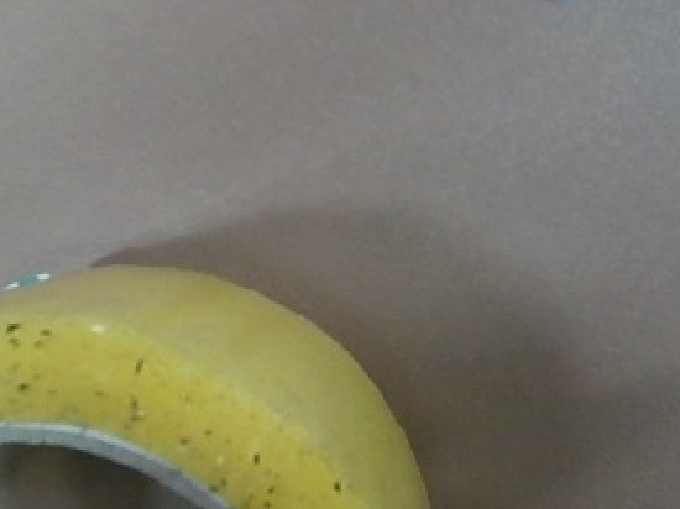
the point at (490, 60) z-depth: 174 millimetres.
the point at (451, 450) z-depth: 182 millimetres.
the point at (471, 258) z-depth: 178 millimetres.
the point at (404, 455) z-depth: 172 millimetres.
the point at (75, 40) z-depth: 193 millimetres.
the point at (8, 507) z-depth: 200 millimetres.
